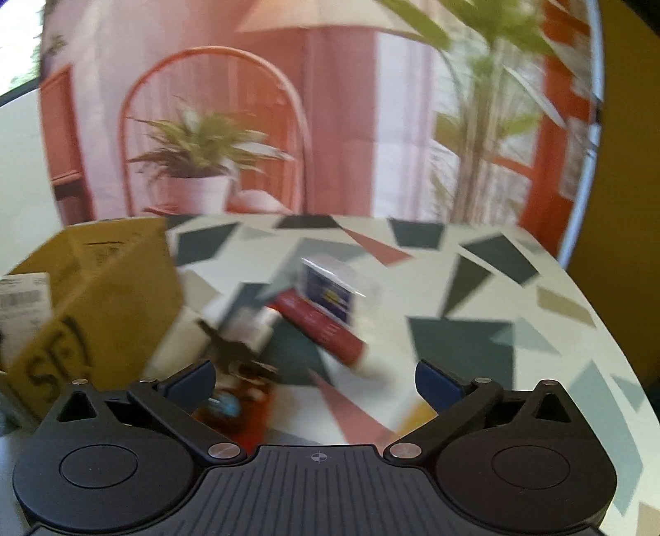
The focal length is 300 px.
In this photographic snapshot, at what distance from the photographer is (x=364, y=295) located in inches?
9.59

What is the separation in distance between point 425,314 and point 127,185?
2.151 feet

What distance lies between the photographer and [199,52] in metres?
0.395

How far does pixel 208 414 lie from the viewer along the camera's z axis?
0.593 feet

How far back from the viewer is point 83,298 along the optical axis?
162 millimetres

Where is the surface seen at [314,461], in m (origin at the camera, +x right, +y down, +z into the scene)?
(0.000, 0.034, 0.054)

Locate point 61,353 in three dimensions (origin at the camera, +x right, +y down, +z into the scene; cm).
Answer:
(-15.6, 4.0, 13.9)

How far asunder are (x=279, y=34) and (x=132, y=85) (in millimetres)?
315

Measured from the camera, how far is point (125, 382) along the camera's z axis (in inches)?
8.08

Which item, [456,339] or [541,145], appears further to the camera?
[541,145]

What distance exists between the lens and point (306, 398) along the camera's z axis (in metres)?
0.220

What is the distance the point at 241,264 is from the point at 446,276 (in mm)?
262

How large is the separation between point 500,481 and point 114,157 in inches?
30.19

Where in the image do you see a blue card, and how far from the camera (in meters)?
(330, 291), 0.266 meters

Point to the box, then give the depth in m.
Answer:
(95, 297), 0.174 m

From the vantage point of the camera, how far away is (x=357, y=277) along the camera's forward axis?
261 millimetres

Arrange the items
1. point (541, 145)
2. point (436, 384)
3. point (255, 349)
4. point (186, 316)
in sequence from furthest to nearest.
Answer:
point (541, 145), point (186, 316), point (255, 349), point (436, 384)

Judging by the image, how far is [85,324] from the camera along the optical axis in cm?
16.3

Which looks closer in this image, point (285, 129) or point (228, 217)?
point (285, 129)

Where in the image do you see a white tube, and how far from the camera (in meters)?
(254, 326), 0.267 meters

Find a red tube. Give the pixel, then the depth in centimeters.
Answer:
[322,326], 25.6 centimeters
